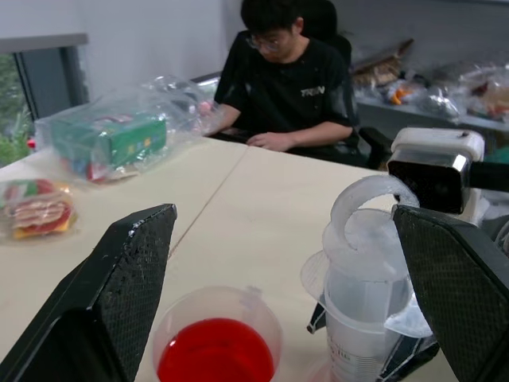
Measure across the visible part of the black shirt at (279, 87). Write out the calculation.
Physical size: about 44.2 cm
Opposite edges: (226, 92), (350, 81)
Size in pixels = sqrt((350 - 226)^2 + (92 - 81)^2) = 124 px
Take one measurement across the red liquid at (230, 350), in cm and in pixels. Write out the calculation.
Physical size: about 7.9 cm
Opposite edges: (165, 350), (269, 350)
Size in pixels = 269 - 165 = 104 px
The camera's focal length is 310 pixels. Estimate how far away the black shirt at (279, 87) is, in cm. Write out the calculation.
Distance = focal length * physical size / size in pixels = 310 * 44.2 / 124 = 110.5 cm
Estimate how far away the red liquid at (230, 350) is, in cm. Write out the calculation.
Distance = focal length * physical size / size in pixels = 310 * 7.9 / 104 = 23.5 cm
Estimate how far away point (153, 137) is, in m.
0.615
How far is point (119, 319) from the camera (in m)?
0.063
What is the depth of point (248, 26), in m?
0.963
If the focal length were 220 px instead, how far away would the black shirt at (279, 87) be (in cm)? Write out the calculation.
Distance = focal length * physical size / size in pixels = 220 * 44.2 / 124 = 78.4 cm
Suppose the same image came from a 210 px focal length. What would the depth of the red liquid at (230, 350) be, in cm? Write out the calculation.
Distance = focal length * physical size / size in pixels = 210 * 7.9 / 104 = 16.0 cm
